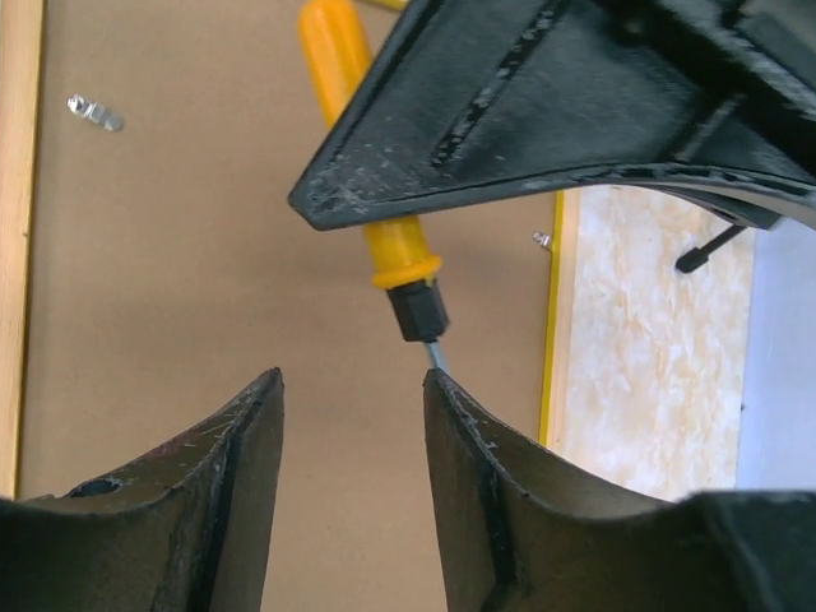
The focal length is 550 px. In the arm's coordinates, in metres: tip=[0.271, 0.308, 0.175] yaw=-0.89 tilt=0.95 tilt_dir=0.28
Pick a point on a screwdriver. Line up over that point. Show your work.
Screwdriver: at (407, 264)
Going straight down, the gripper lands at: (217, 344)
Gap right in the image ≈ 0.006 m
Gap up in the image ≈ 0.031 m
Image right, in the arm's axes = (cos(yaw), sin(yaw)) = (cos(-0.89), sin(-0.89)) = (0.629, -0.777)
Image up, in the arm's axes = (-sin(yaw), cos(yaw)) = (0.777, 0.629)
Move = gap right × image right + gap up × image up = 0.006 × (0.629, -0.777) + 0.031 × (0.777, 0.629) = (0.028, 0.015) m
Goal = tip + move = (0.271, 0.308) + (0.028, 0.015) = (0.299, 0.323) m
Length of the move = √(0.028² + 0.015²) = 0.032 m
Lined up before the move (within 0.02 m)? 0.032 ≥ 0.02, so no
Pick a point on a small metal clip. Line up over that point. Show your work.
Small metal clip: at (84, 107)
Going straight down, the gripper lands at: (217, 344)
Gap right in the image ≈ -0.061 m
Gap up in the image ≈ 0.110 m
Image right, in the arm's axes = (cos(yaw), sin(yaw)) = (cos(-0.89), sin(-0.89)) = (0.629, -0.777)
Image up, in the arm's axes = (-sin(yaw), cos(yaw)) = (0.777, 0.629)
Move = gap right × image right + gap up × image up = -0.061 × (0.629, -0.777) + 0.110 × (0.777, 0.629) = (0.047, 0.117) m
Goal = tip + move = (0.271, 0.308) + (0.047, 0.117) = (0.318, 0.425) m
Length of the move = √(0.047² + 0.117²) = 0.126 m
Lined up before the move (within 0.02 m)? 0.126 ≥ 0.02, so no
